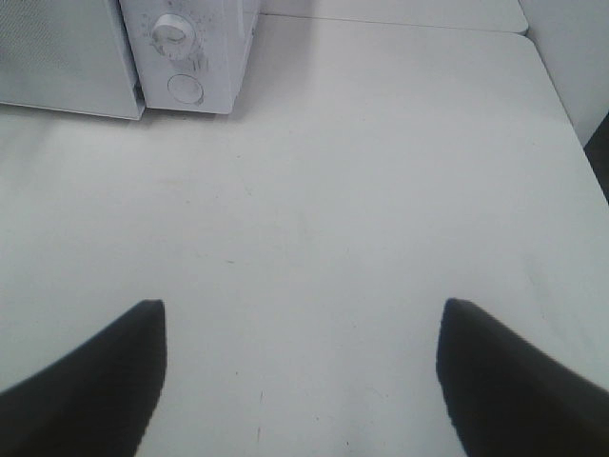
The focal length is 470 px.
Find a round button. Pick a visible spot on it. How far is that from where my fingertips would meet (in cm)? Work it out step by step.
Where the fingertips would meet: at (305, 333), depth ≈ 12.0 cm
Round button: at (185, 88), depth ≈ 49.3 cm
Forward = object depth - fingertip depth = 49.3 - 12.0 = 37.3 cm
Right of the fingertips ≈ -12.3 cm
Down from the fingertips ≈ -15.8 cm
Total distance = √(forward² + right² + down²) = √(37.3² + (-12.3)² + (-15.8)²) = 42.3 cm
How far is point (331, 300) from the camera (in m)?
0.40
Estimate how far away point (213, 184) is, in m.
0.47
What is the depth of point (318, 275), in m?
0.41
